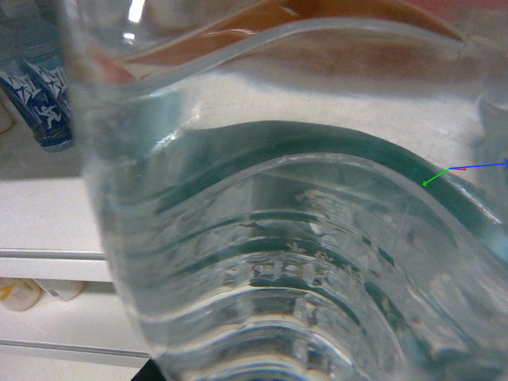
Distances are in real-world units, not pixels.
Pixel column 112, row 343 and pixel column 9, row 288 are 0.241m apart.
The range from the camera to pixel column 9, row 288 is 0.608m.
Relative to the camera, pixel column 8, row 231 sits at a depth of 0.381m.
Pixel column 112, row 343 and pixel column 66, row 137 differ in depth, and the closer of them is pixel column 66, row 137.
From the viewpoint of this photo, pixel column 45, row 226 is 0.377m away.
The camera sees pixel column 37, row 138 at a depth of 0.496m.
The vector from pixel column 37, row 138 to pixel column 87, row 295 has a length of 0.336m.
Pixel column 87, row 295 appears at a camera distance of 0.652m.
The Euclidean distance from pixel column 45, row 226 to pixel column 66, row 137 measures 0.173m.
